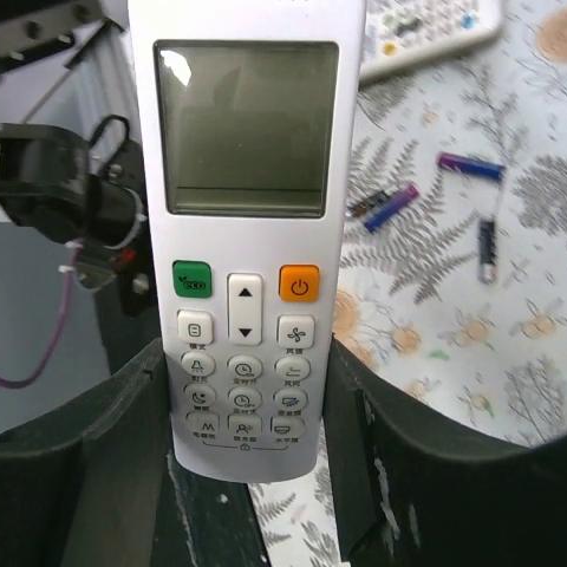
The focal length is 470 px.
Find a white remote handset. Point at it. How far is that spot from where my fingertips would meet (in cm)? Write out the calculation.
Where the fingertips would meet: at (248, 348), depth ≈ 14.9 cm
White remote handset: at (248, 83), depth ≈ 9.4 cm
Forward = object depth - fingertip depth = 9.4 - 14.9 = -5.5 cm
Right of the fingertips ≈ 0.0 cm
Down from the fingertips ≈ -6.1 cm
Distance = √(forward² + right² + down²) = √((-5.5)² + 0.0² + (-6.1)²) = 8.2 cm
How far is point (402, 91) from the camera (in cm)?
34.8
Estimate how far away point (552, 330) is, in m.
0.262
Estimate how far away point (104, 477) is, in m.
0.073
